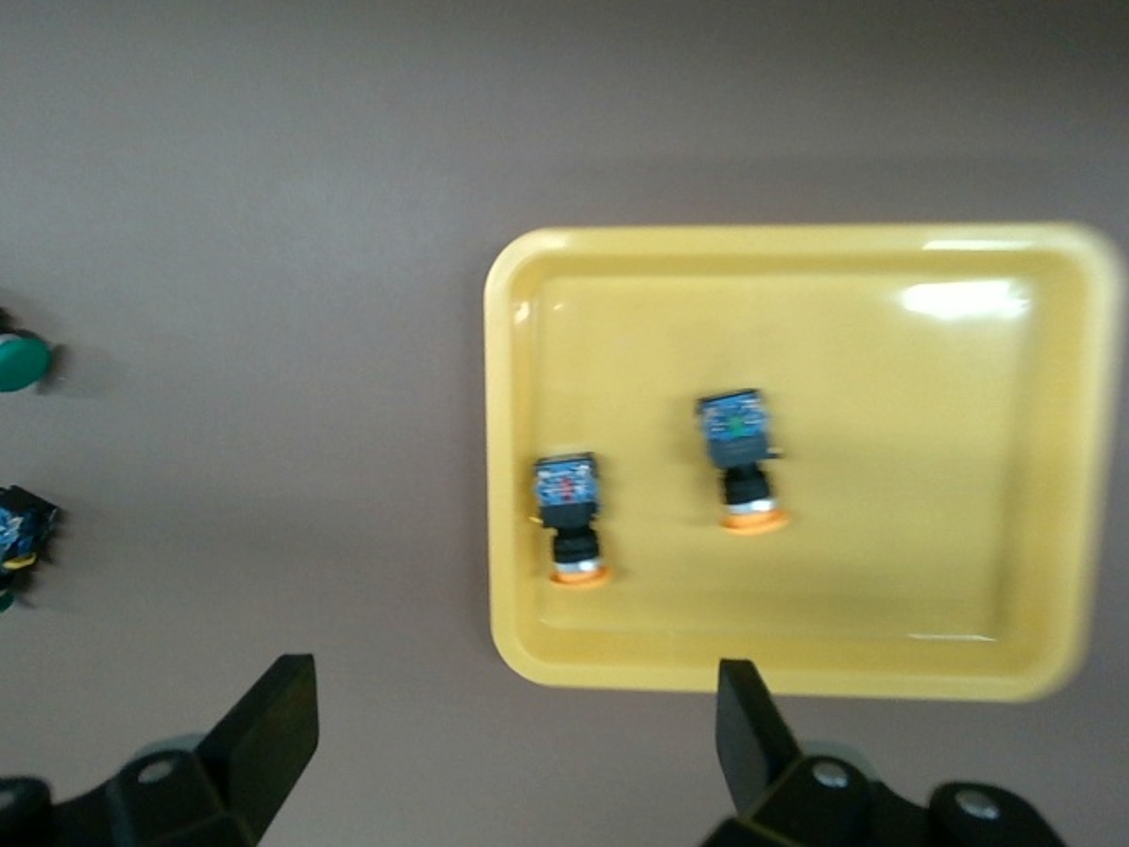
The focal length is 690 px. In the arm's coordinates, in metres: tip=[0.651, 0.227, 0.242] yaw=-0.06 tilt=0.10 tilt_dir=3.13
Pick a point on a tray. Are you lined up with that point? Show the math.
Tray: pixel (919, 442)
Spot straight below the gripper: (586, 480)
Offset right in the picture ≈ 0.194 m
Offset up in the picture ≈ 0.019 m
Picture right, in the arm's axes = (cos(yaw), sin(yaw)) = (cos(-0.06), sin(-0.06)) = (0.998, -0.060)
Picture up, in the arm's axes = (-sin(yaw), cos(yaw)) = (0.060, 0.998)
Move = offset right * picture right + offset up * picture up = 0.194 * (0.998, -0.060) + 0.019 * (0.060, 0.998) = (0.195, 0.007) m
Goal = tip + move = (0.651, 0.227) + (0.195, 0.007) = (0.846, 0.234) m
Length of the move = sqrt(0.195^2 + 0.007^2) = 0.195 m
Lined up (within 0.02 m)? 0.195 >= 0.02, so no
